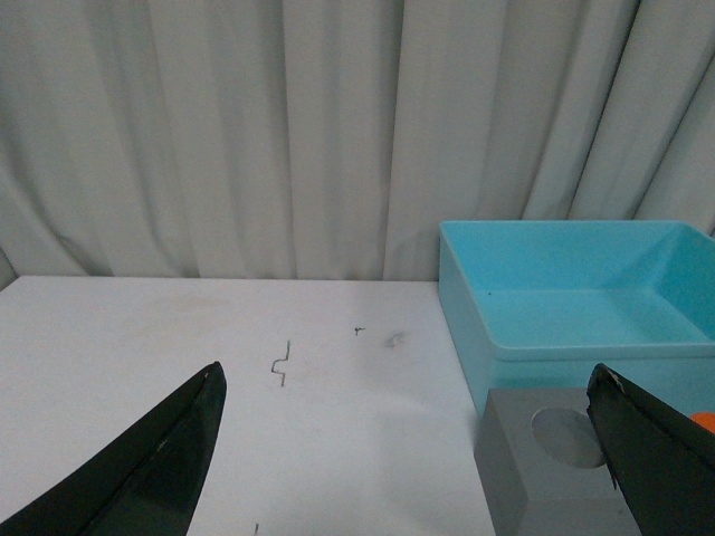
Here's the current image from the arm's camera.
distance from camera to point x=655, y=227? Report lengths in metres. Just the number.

0.545

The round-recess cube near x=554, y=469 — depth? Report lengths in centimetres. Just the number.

27.5

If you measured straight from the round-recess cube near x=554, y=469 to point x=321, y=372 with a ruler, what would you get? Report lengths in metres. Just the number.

0.248

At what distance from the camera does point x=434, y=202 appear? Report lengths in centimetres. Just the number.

53.6

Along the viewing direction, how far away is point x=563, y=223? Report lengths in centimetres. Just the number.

54.2

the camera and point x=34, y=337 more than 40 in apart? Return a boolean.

false

